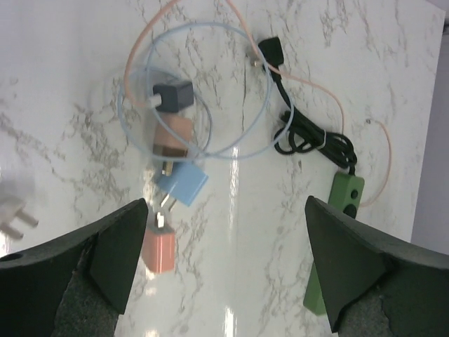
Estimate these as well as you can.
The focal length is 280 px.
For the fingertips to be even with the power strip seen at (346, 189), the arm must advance 18.3 cm.
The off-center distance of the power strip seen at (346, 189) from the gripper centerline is 19.8 cm right.
